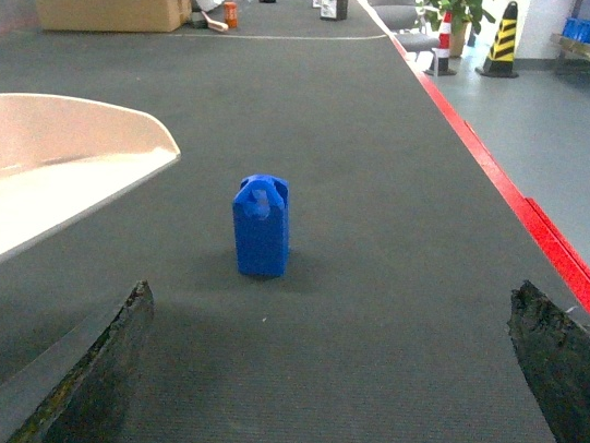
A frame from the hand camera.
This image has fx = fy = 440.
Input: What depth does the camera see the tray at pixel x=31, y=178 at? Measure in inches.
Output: 13.5 inches
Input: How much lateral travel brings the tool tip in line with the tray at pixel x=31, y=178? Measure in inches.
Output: Left 8.5 inches
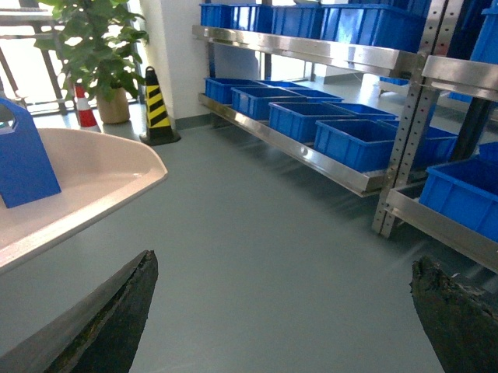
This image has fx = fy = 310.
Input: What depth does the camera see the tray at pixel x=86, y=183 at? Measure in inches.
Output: 12.3 inches
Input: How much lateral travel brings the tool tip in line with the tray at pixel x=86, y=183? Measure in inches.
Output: Left 7.1 inches
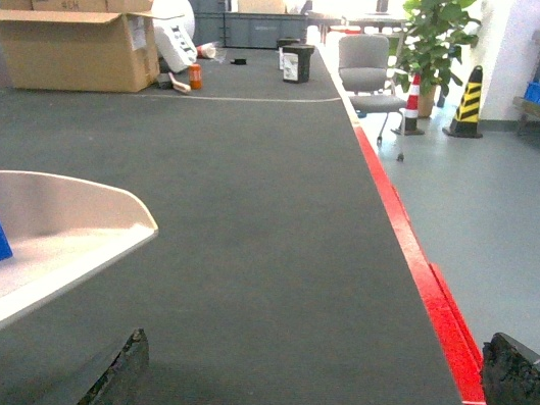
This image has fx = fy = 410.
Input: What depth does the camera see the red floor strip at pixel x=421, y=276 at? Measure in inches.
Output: 20.3 inches
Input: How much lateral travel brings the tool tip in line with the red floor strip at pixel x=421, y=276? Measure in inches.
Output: Right 6.7 inches
